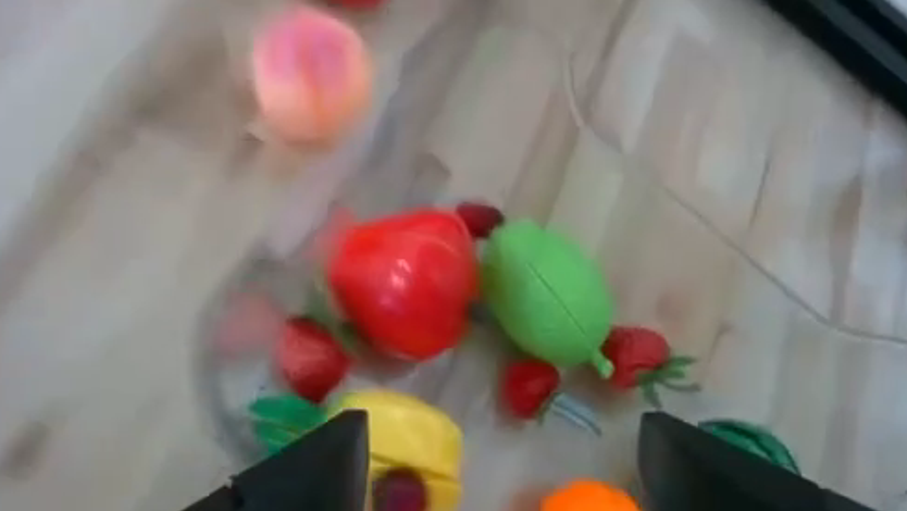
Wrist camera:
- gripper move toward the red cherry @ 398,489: 0.028 m to the left, 0.060 m down, 0.071 m forward.
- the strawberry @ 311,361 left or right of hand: Left.
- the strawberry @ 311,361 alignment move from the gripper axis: 0.061 m to the left, 0.029 m down.
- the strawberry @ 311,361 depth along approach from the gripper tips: 0.104 m.
